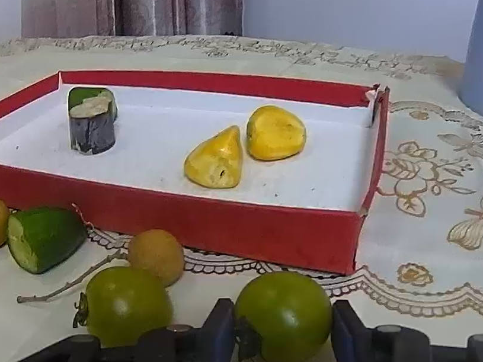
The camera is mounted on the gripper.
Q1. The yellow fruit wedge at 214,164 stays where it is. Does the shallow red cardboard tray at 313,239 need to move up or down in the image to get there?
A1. Up.

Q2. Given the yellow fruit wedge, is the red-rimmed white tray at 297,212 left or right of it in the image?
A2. Right.

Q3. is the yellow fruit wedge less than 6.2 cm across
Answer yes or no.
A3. Yes.

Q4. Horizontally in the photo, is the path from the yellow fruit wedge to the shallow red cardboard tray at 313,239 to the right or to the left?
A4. Right.

